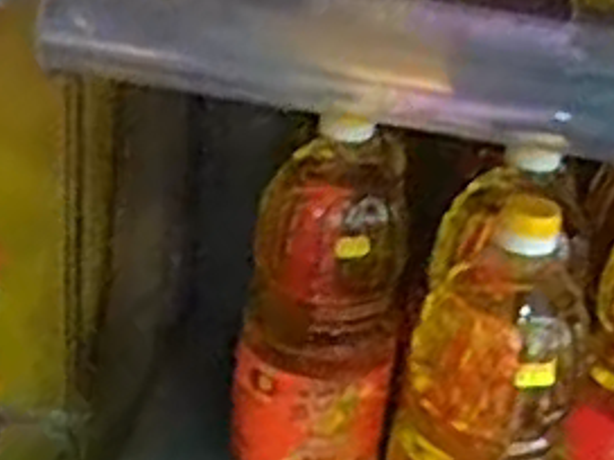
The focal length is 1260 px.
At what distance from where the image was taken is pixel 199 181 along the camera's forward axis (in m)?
1.016

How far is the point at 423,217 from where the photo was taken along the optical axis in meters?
0.893

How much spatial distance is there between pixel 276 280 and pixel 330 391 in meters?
0.083

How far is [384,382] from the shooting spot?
818mm

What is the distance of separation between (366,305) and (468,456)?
130mm

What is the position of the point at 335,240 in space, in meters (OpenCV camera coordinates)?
(0.017, 0.007, 0.767)

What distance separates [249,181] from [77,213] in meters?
0.324

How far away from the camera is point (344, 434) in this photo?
0.824 m

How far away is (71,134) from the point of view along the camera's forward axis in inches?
26.66

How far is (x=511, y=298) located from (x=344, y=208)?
0.140m

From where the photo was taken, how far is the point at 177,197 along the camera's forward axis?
1.015 meters

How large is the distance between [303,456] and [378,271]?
0.471 ft

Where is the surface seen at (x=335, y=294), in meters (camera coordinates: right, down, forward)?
(0.018, 0.040, 0.780)

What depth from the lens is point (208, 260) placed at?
103.8cm

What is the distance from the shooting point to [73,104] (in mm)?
664

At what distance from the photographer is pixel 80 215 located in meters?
0.703

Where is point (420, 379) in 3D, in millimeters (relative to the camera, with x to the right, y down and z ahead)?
(63, 83, 696)

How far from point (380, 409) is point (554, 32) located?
1.108ft
